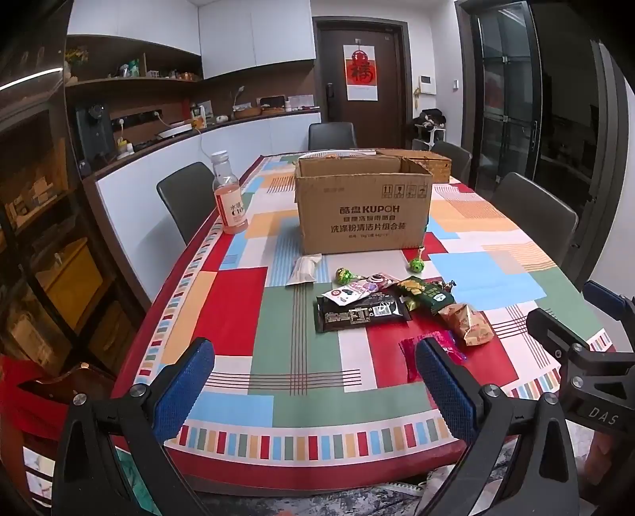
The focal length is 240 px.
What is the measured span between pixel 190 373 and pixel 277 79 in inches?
101.21

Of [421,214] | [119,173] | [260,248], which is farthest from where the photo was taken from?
[119,173]

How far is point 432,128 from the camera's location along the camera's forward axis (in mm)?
1860

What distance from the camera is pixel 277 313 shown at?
1.140 feet

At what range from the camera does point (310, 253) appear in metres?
0.446

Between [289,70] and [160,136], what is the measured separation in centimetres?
141.8

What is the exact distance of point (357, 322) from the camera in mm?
309

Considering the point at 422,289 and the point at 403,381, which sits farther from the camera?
the point at 422,289

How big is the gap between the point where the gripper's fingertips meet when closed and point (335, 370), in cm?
16.2

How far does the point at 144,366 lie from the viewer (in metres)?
0.270

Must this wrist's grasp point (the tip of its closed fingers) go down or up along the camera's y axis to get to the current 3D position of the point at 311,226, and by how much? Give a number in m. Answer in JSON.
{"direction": "up", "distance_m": 0.110}

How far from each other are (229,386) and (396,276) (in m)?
0.301

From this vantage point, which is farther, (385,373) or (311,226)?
(311,226)

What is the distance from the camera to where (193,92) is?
178.0cm

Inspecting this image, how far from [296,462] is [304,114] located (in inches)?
89.28

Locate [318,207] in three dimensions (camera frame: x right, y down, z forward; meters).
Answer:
(0.007, -0.101, 0.388)

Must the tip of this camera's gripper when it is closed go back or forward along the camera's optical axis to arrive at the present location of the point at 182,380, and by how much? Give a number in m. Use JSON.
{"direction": "back", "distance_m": 0.055}

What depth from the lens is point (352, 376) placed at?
260mm

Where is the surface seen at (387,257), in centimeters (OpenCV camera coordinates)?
(13.3, -2.3, 43.2)

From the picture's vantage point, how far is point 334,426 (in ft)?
0.701

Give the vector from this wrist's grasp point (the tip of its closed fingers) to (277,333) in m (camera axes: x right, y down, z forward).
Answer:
(-0.050, 0.050, 0.189)

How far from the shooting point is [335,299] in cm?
31.9

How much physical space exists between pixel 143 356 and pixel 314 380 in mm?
260

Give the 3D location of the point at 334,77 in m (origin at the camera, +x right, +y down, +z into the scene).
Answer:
(0.209, -2.003, 1.953)

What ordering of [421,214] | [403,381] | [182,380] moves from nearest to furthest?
1. [182,380]
2. [403,381]
3. [421,214]

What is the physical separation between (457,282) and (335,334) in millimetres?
230

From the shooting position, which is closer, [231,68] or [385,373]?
[385,373]
